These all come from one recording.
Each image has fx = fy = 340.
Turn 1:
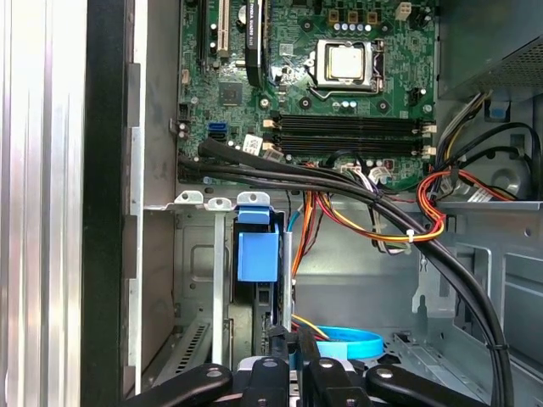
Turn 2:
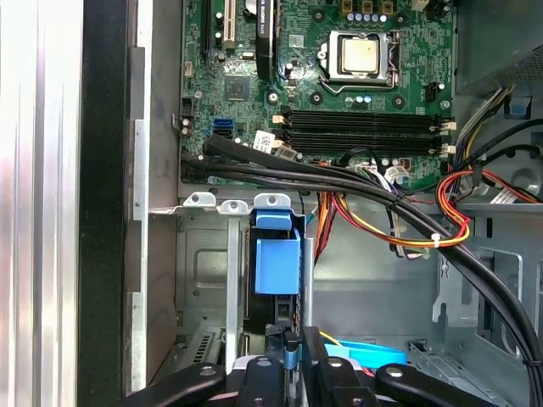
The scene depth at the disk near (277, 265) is 6.3 inches.
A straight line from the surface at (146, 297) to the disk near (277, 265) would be 2.4 inches long.
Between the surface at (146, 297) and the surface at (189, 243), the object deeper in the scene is the surface at (189, 243).
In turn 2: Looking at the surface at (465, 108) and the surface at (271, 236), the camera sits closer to the surface at (271, 236).
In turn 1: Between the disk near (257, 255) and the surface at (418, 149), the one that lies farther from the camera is the surface at (418, 149).
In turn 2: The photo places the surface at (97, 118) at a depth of 5.4 inches.
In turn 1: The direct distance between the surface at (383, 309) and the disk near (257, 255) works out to 8.5 inches.
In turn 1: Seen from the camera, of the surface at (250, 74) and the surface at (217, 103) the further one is the surface at (217, 103).
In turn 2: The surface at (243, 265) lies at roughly 6.4 inches from the camera.
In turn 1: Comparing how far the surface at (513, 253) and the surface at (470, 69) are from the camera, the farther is the surface at (470, 69).
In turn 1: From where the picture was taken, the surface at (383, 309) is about 13.3 inches away.
